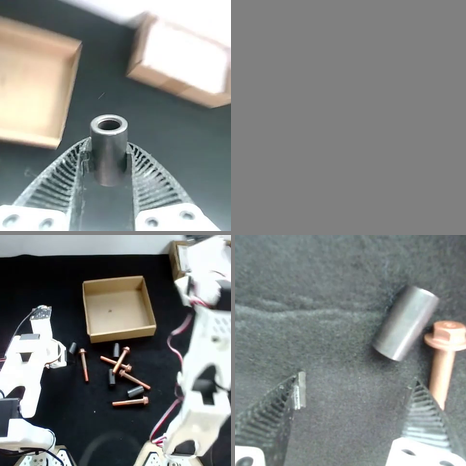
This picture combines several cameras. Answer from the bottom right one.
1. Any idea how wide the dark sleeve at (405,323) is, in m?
0.02 m
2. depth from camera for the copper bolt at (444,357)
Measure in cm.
13 cm
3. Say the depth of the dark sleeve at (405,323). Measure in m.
0.11 m
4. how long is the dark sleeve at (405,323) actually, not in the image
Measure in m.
0.04 m
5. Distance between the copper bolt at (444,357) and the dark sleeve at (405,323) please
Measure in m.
0.03 m
